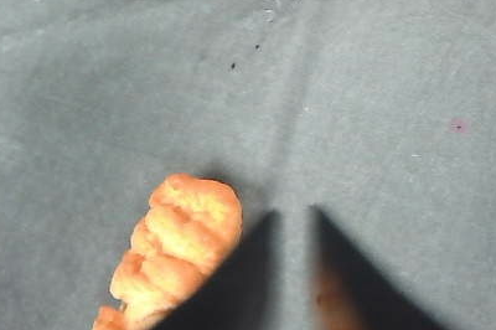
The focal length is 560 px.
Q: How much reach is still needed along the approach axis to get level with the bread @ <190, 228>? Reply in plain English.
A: The fingertips would come level with the bread @ <190, 228> after a forward move of 152 millimetres.
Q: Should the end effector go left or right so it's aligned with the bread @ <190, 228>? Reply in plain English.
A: To grasp the bread @ <190, 228>, the jaws have to slide left.
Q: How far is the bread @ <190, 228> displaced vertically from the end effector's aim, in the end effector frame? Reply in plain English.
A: In the end effector frame, the vertical misalignment between the approach axis and the bread @ <190, 228> is 107 millimetres down.
